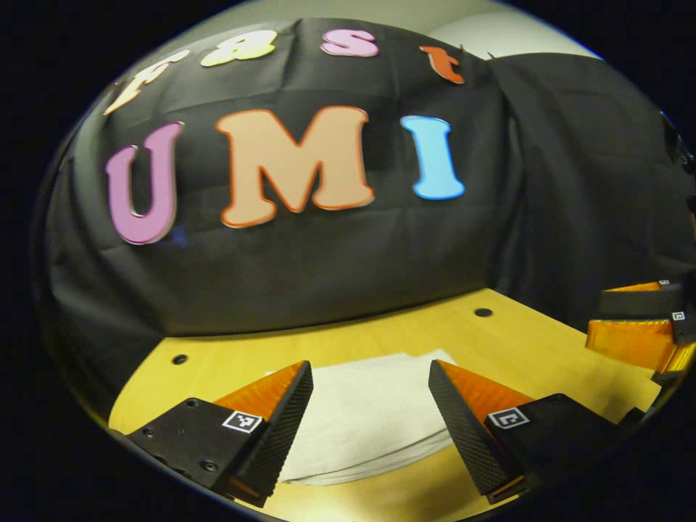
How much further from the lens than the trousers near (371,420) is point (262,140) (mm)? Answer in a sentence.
Point (262,140) is more remote from the camera than the trousers near (371,420) by 152 mm.

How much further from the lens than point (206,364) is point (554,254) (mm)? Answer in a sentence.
Point (554,254) is more remote from the camera than point (206,364) by 144 mm.

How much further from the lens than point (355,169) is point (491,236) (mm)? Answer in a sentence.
Point (491,236) is more remote from the camera than point (355,169) by 132 mm.

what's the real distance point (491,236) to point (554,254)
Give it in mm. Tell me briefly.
Straight-line distance, point (491,236) to point (554,254): 307 mm.

